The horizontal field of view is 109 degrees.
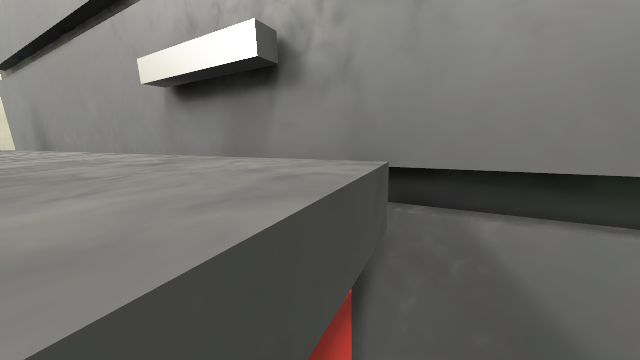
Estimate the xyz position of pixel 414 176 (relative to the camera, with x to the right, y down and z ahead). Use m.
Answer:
(0.090, -0.003, 0.220)

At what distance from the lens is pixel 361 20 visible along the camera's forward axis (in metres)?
0.193

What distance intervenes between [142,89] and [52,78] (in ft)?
1.223

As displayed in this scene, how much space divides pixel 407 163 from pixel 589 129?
10.8 centimetres

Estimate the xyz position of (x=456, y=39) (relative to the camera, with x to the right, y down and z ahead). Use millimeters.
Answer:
(97, -100, 166)

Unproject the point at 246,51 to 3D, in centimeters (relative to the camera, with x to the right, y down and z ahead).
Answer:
(-6.7, -11.7, 21.2)

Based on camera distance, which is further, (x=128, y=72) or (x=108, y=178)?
(x=128, y=72)

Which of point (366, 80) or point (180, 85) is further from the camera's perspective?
point (180, 85)

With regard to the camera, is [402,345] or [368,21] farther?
[402,345]

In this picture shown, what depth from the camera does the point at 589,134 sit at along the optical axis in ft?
0.471

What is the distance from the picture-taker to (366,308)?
24.4 centimetres

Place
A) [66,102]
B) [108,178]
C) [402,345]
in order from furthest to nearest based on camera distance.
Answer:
[66,102], [402,345], [108,178]

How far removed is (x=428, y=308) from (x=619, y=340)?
11.6cm

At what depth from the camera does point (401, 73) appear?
0.612 ft

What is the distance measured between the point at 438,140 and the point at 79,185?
0.725 feet

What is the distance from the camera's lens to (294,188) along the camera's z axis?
0.089 metres

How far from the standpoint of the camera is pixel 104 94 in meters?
0.424

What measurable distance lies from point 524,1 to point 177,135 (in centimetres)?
39.4

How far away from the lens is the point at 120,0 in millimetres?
389

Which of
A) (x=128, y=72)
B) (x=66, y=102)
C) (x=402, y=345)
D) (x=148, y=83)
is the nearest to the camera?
(x=402, y=345)

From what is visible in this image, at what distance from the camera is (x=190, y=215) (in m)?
0.062

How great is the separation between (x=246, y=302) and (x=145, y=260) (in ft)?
0.067

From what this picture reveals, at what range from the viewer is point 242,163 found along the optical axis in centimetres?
17.5
